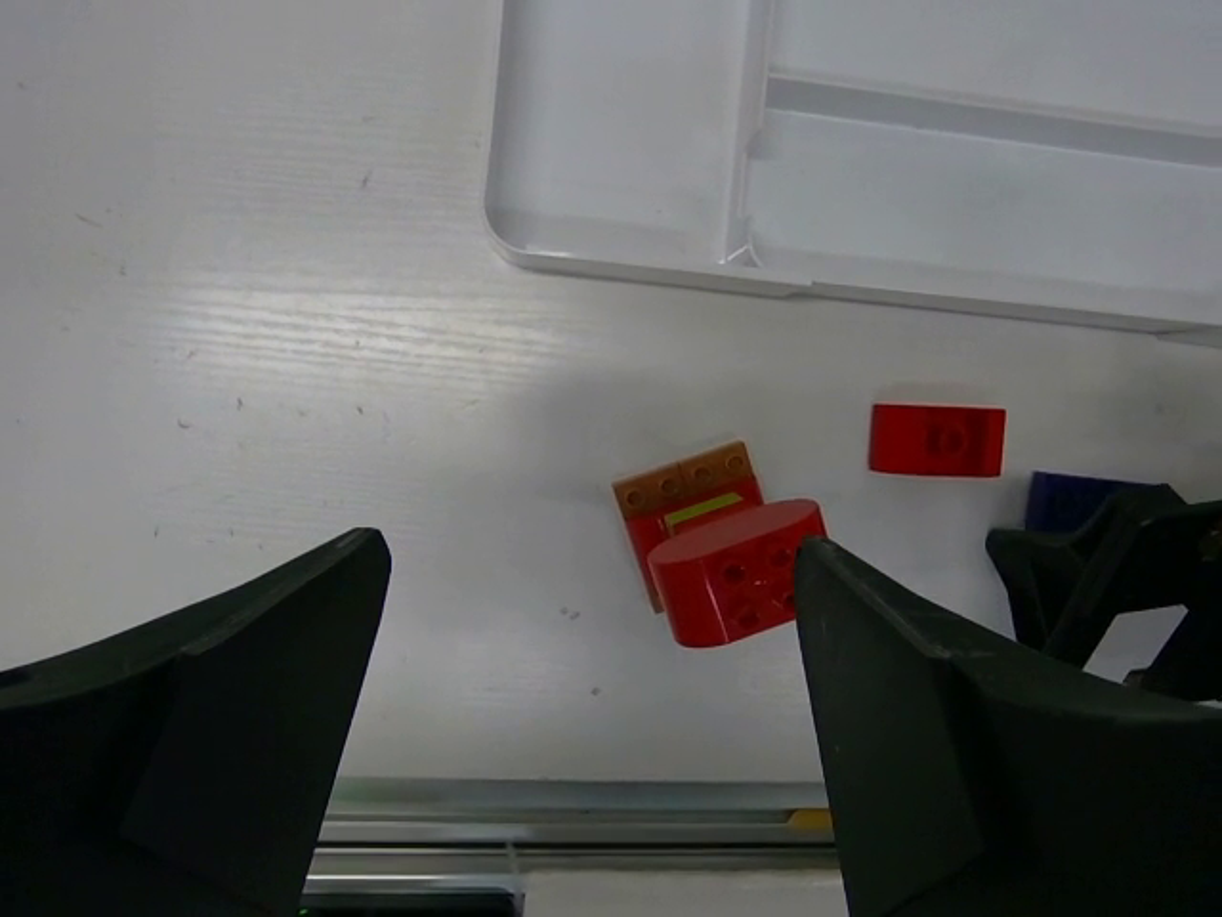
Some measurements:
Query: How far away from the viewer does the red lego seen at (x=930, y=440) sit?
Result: It's roughly 33.8 cm from the lens.
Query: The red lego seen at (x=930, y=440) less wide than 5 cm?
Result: yes
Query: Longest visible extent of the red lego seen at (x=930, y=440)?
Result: It's about 6.0 cm long.
